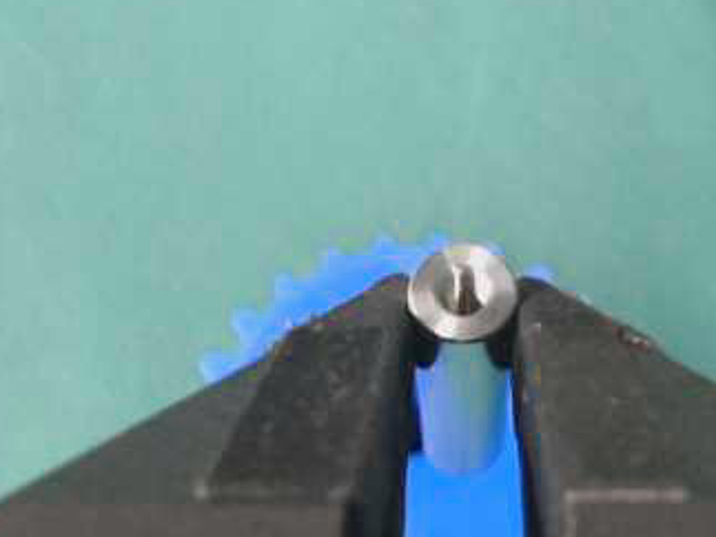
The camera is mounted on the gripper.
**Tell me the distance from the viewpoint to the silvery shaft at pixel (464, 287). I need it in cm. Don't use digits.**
fourteen centimetres

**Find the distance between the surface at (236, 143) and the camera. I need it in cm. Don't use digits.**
thirty centimetres

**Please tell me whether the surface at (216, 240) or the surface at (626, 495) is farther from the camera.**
the surface at (216, 240)

